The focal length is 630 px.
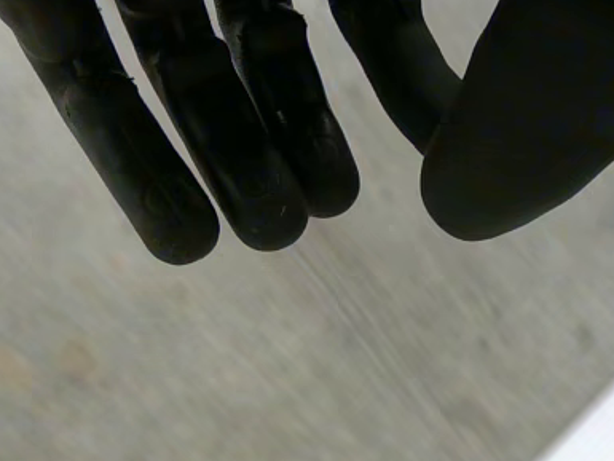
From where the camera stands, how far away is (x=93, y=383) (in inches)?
23.77

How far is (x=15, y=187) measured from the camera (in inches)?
23.79

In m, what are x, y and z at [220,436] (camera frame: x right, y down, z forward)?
(-0.086, 0.208, 0.627)

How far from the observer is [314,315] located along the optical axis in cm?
66.4

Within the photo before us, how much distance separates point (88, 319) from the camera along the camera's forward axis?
0.61 meters

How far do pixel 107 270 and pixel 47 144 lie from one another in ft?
0.44

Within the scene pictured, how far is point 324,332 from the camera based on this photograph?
0.66m

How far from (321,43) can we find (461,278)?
0.31 metres

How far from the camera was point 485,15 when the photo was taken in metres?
0.77

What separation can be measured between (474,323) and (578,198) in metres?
0.21

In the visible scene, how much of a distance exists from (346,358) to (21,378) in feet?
1.04

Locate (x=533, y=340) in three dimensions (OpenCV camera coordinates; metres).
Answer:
(0.267, 0.130, 0.719)

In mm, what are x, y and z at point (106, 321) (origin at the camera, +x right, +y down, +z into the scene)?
(-194, 89, 612)

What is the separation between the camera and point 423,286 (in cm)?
69.7

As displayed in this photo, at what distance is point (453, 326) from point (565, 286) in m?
0.16

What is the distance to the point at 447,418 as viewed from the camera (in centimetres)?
68.4

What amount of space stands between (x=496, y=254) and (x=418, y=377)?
172 millimetres

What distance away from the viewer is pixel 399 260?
2.276ft
